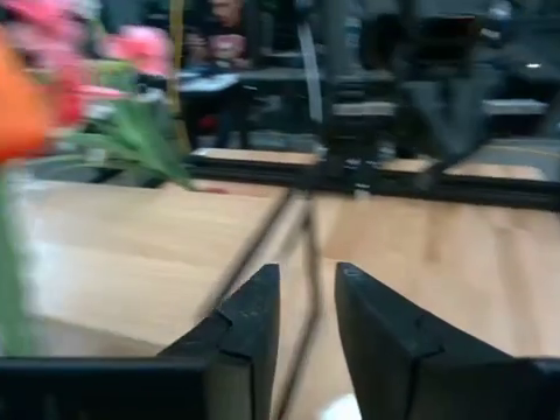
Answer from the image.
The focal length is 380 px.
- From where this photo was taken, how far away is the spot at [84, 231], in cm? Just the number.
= 35.5
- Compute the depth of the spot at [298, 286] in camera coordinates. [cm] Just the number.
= 48.8
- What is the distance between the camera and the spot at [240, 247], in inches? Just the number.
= 12.2
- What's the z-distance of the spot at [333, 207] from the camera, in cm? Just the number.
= 66.2
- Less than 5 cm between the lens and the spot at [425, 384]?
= no
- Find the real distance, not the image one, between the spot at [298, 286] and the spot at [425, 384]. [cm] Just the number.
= 43.2
